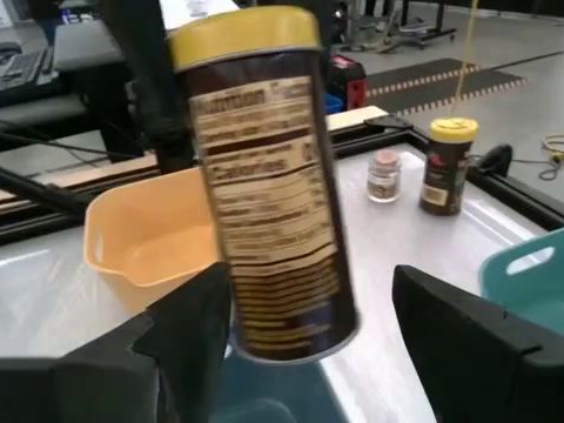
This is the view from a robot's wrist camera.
- Within the frame, could more equal-width items be lined up side by side to the right of the orange bin located at (149, 239) than to its left?
= yes
- Would turning the camera to the right make the orange bin located at (149, 239) drift toward the edge of the frame?
= yes
